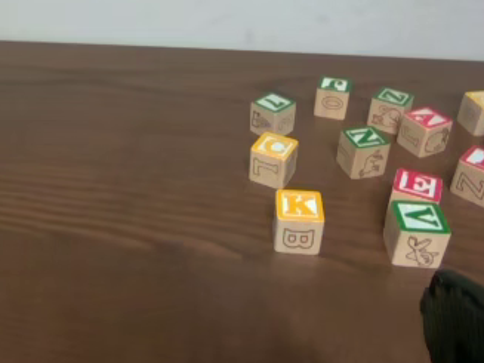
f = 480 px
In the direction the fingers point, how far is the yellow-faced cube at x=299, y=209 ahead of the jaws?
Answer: The yellow-faced cube at x=299, y=209: 19 centimeters.
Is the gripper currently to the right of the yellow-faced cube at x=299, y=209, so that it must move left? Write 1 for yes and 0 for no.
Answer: 0
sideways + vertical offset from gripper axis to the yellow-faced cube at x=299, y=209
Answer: The gripper should go 7 centimeters right and 11 centimeters down.
